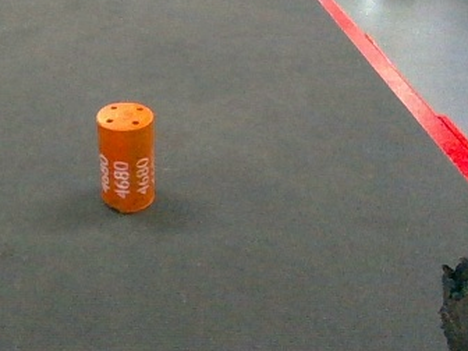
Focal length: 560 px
> 20 millimetres: is the orange cylindrical cap @ (124, 124) wider than that?
[1] Yes
[2] No
[1]
> distance camera the orange cylindrical cap @ (124, 124)
[1] 1056 millimetres
[2] 666 millimetres
[3] 421 millimetres
[3]
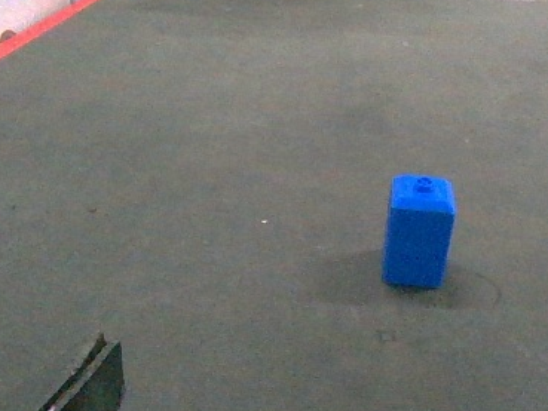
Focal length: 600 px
> 100 millimetres: is the blue crate @ (422, 209) wider than that?
[1] Yes
[2] No
[2]
> distance camera the blue crate @ (422, 209)
[1] 230 millimetres
[2] 413 millimetres
[2]
